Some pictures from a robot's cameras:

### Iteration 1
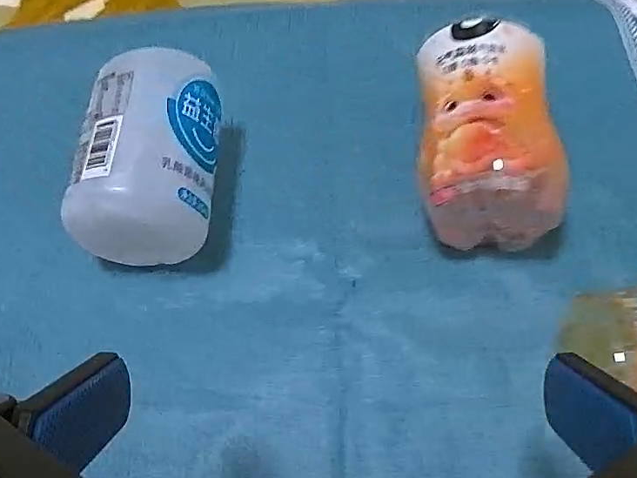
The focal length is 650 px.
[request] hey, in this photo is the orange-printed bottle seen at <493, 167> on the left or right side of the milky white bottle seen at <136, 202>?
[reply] right

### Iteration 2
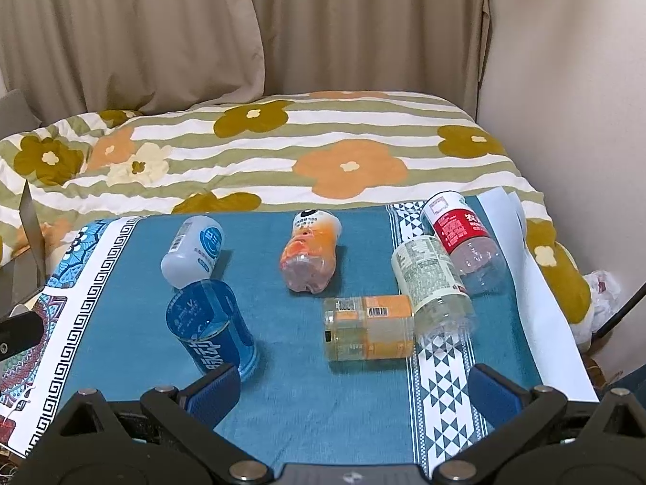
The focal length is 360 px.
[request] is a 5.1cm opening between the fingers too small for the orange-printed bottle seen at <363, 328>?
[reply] yes
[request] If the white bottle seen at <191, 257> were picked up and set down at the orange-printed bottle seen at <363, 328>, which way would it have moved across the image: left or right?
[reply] right
